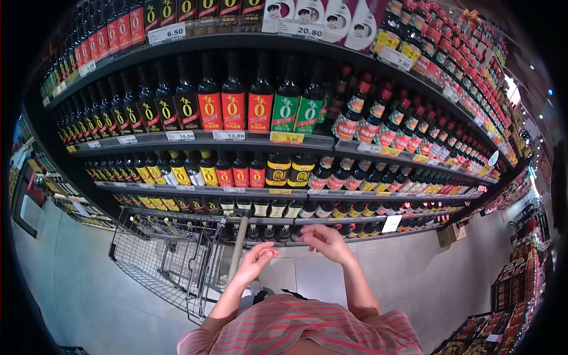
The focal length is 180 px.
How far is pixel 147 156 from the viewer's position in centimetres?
53.5

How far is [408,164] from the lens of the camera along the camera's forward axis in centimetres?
70.1

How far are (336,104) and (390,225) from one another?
1043 millimetres

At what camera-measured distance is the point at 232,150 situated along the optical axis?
0.570 m

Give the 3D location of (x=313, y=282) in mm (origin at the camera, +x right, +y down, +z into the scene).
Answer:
(201, 732, 1255)

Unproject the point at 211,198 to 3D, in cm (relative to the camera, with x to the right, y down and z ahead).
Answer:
(-36.4, 5.2, 82.5)

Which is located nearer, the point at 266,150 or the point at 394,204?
the point at 266,150

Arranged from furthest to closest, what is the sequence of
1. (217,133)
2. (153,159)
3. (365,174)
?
(365,174), (153,159), (217,133)

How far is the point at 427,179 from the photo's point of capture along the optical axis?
77.4 cm

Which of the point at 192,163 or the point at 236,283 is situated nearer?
the point at 236,283

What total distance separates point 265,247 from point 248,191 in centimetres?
30.3

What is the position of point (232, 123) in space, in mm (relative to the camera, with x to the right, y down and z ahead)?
(-147, -170, 448)

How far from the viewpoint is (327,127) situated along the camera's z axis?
57.0 centimetres

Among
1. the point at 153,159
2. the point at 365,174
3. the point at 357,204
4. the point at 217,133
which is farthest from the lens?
the point at 357,204

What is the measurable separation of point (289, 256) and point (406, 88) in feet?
4.417

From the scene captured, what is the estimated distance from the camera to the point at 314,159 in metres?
0.633

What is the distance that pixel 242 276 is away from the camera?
405 millimetres

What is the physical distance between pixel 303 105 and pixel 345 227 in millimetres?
1027

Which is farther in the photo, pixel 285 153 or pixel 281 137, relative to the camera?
pixel 285 153

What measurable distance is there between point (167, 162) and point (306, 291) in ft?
4.064

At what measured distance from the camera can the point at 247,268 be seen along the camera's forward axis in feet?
1.372

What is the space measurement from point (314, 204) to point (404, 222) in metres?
1.020

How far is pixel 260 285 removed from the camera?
1219 mm
